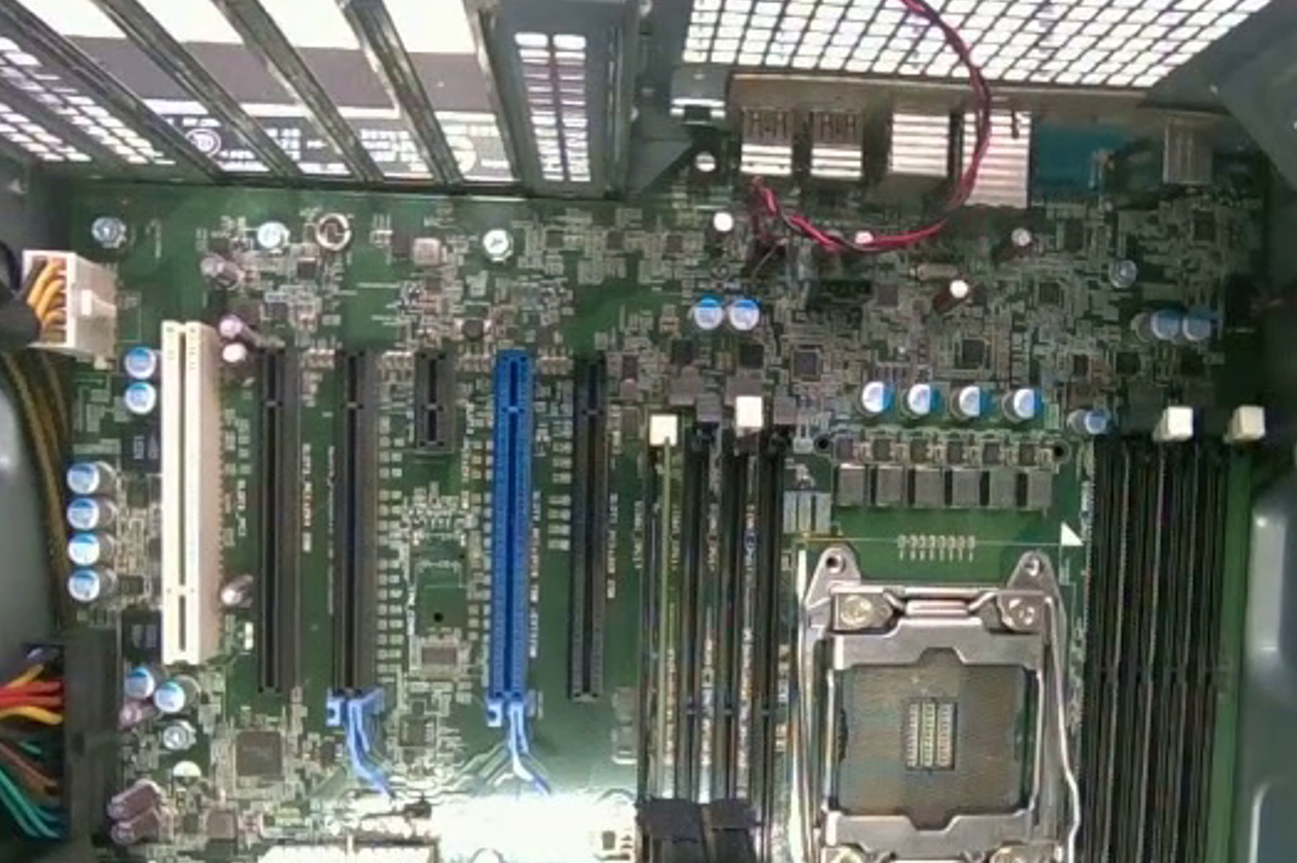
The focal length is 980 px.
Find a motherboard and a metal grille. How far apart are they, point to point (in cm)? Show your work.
Motherboard: at (504, 522), depth ~ 25.3 cm
Metal grille: at (1072, 8), depth ~ 19.0 cm
Offset across the image ~ 15.7 cm
Depth offset = 25.3 - 19.0 = 6.3 cm
Distance = sqrt(offset across the image**2 + depth offset**2) = sqrt(15.7**2 + 6.3**2) = 16.9 cm
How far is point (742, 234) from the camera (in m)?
0.260
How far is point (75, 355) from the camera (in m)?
0.243
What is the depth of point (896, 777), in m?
0.268
